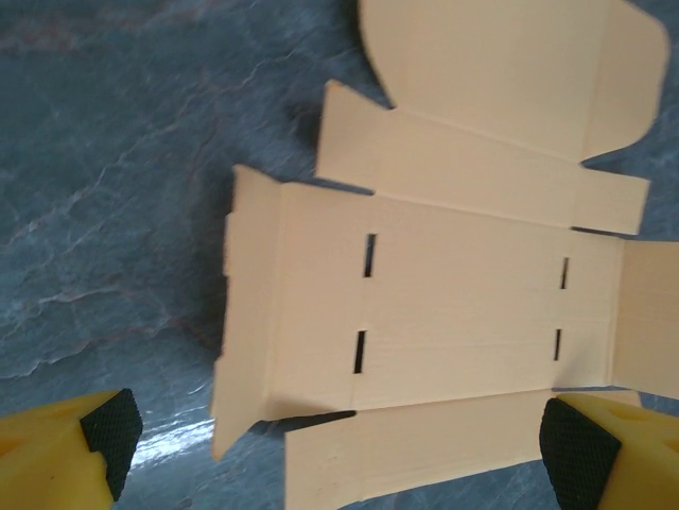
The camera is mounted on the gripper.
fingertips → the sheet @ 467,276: 152 mm
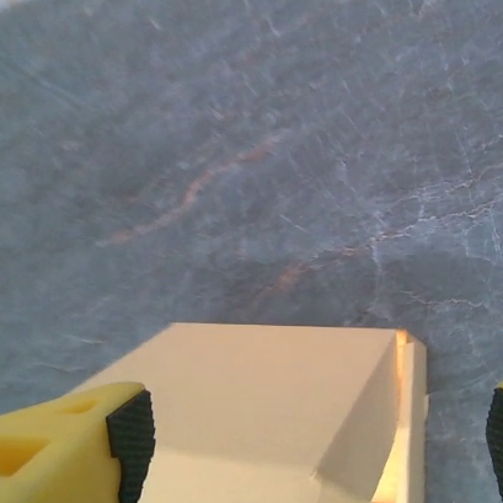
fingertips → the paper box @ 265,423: 93 mm
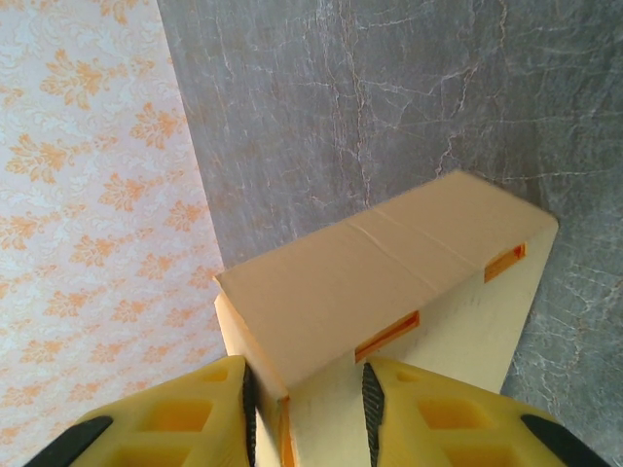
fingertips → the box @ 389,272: 31 mm
